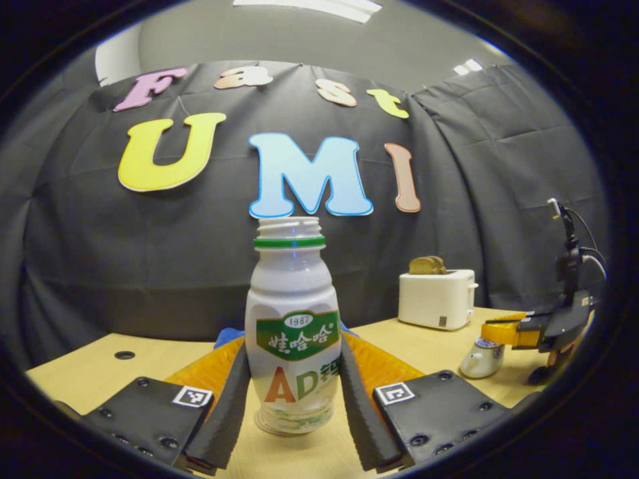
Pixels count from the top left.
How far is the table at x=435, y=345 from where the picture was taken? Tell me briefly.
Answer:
The z-distance from the camera to the table at x=435, y=345 is 40.2 centimetres.
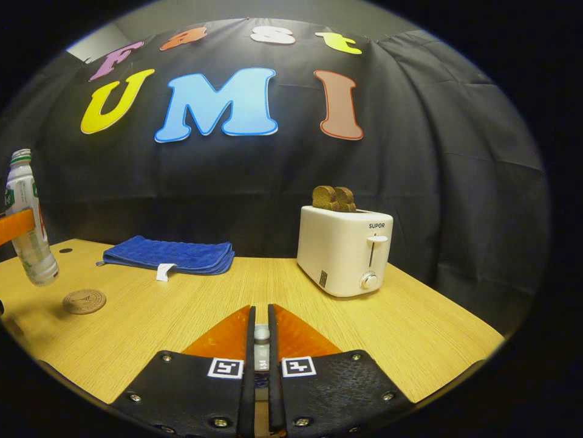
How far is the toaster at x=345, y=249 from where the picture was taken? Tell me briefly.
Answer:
The z-distance from the camera to the toaster at x=345, y=249 is 29.8 centimetres.
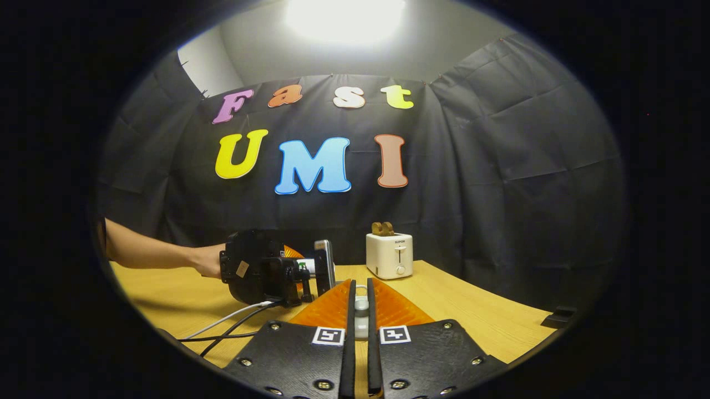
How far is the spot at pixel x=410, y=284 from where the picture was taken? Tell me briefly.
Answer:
The z-distance from the camera to the spot at pixel x=410, y=284 is 46.9 centimetres.
